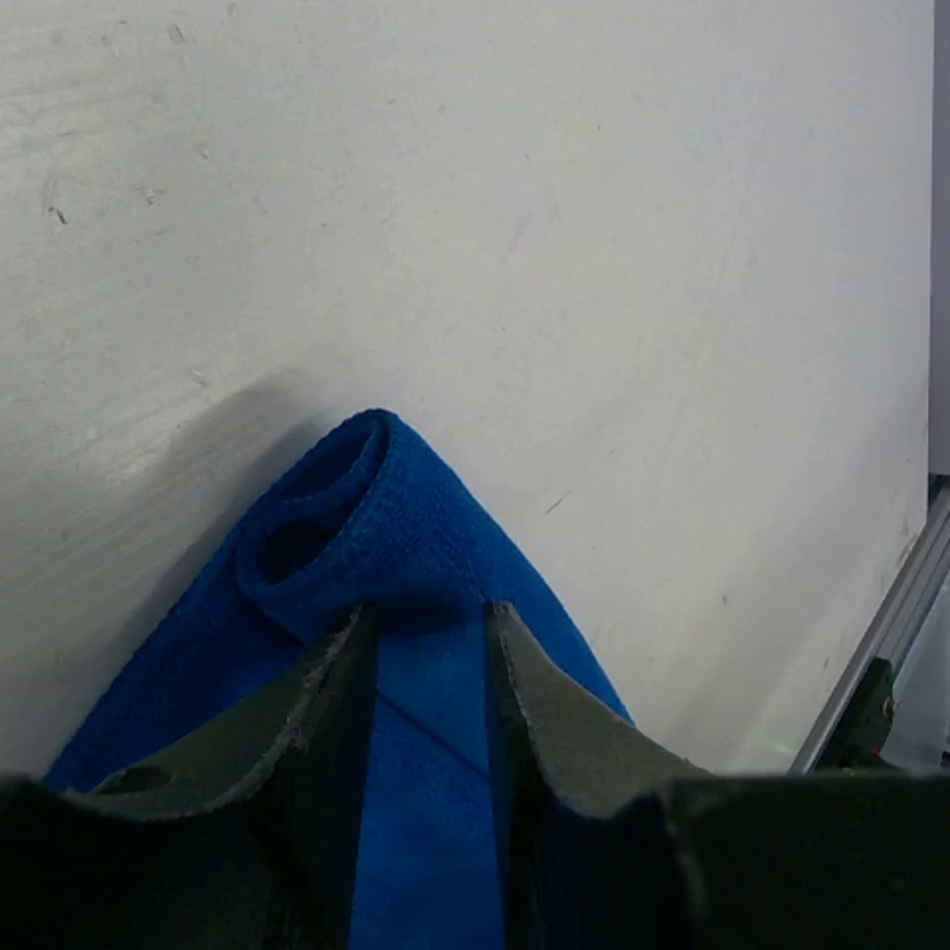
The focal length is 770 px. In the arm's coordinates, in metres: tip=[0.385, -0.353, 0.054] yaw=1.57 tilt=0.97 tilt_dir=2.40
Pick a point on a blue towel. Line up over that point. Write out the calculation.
Blue towel: at (371, 523)
Spot straight below the gripper: (423, 605)
Gap right in the image ≈ -0.012 m
Gap up in the image ≈ 0.018 m
Image right, in the arm's axes = (cos(yaw), sin(yaw)) = (cos(1.57), sin(1.57)) = (0.001, 1.000)
Image up, in the arm's axes = (-sin(yaw), cos(yaw)) = (-1.000, 0.001)
Move = gap right × image right + gap up × image up = -0.012 × (0.001, 1.000) + 0.018 × (-1.000, 0.001) = (-0.018, -0.012) m
Goal = tip + move = (0.385, -0.353) + (-0.018, -0.012) = (0.367, -0.365) m
Length of the move = √((-0.018)² + (-0.012)²) = 0.022 m
Lined up before moving (within 0.02 m)? 0.022 ≥ 0.02, so no
